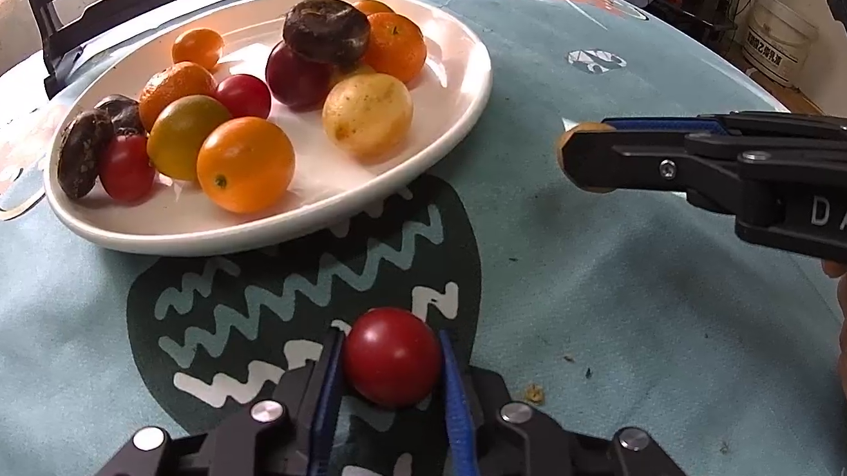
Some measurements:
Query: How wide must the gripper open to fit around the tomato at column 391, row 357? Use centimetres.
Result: 2.9 cm
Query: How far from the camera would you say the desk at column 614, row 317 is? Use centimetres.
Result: 13.0 cm
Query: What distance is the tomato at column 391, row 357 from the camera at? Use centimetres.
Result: 10.4 cm
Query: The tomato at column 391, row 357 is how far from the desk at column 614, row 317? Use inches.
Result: 3.5 in
